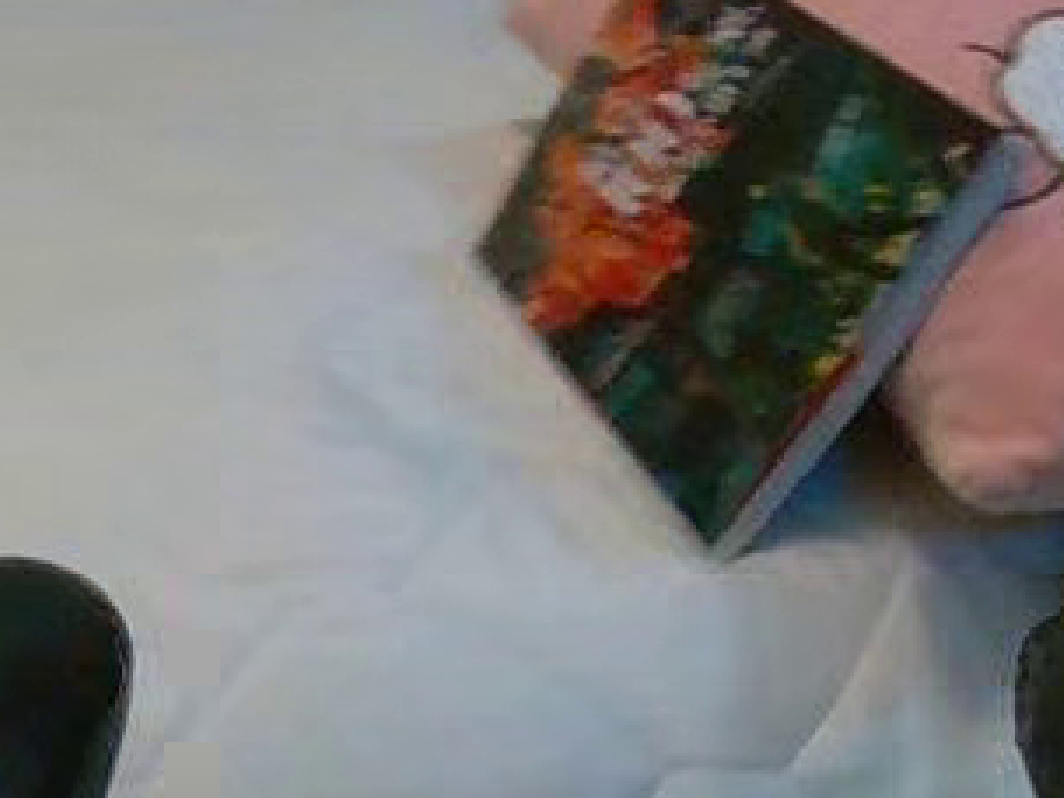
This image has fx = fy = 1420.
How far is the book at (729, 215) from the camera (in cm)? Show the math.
True size ≈ 13.6 cm
Endpoints: (595, 396), (856, 45)
Size in the image = √((856 - 595)² + (396 - 45)²) = 437 px
Depth = focal length × true size / size in the image = 1420 × 13.6 / 437 = 44.2 cm
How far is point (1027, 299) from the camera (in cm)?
36.6
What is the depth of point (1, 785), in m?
0.078
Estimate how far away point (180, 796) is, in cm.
36.7
